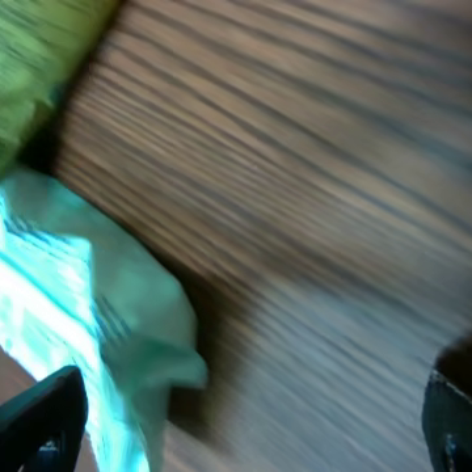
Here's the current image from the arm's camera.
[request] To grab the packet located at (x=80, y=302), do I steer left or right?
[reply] left
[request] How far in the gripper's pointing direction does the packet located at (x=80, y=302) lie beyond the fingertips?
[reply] 2.3 centimetres
